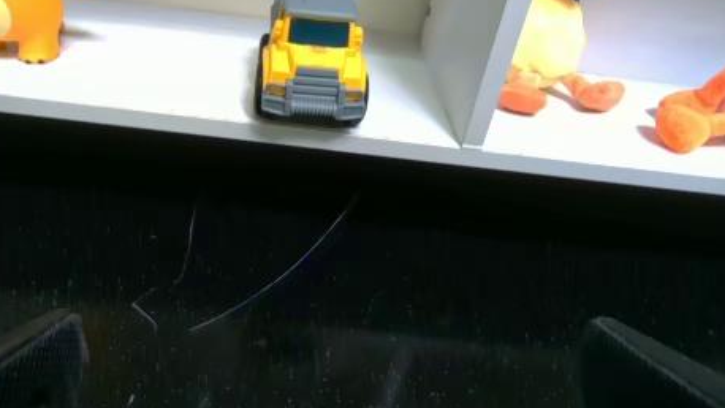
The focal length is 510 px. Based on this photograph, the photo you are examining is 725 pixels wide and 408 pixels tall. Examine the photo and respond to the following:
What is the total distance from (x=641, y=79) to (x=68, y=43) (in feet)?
1.470

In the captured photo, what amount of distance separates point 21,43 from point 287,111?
0.183 m

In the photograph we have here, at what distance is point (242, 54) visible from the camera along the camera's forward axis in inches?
14.53

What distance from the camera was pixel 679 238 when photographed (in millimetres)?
438

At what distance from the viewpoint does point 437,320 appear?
1.038 ft

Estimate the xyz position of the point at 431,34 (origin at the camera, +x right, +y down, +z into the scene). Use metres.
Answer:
(0.052, -0.133, 0.407)

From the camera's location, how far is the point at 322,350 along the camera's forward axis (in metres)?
0.281

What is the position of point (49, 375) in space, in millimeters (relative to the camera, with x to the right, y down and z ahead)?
(-54, 30, 83)

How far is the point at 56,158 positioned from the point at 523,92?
348mm

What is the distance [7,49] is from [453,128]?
29.3 centimetres

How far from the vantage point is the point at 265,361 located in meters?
0.267

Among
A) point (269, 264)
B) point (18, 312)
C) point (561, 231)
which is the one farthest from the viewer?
point (561, 231)

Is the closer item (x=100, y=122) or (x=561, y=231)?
(x=100, y=122)

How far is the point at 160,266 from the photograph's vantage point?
12.14 inches

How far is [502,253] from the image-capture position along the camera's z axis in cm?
38.1

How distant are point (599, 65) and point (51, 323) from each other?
0.448 m

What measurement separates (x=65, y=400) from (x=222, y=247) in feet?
0.811

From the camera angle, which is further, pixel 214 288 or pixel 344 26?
pixel 214 288

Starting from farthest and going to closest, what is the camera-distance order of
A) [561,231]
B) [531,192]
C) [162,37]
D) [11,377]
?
[531,192], [561,231], [162,37], [11,377]

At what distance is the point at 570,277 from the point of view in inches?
14.68

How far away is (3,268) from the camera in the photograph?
0.281 meters

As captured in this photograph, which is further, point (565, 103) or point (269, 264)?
point (565, 103)

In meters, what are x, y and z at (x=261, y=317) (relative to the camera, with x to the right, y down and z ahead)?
(-0.058, 0.065, 0.291)
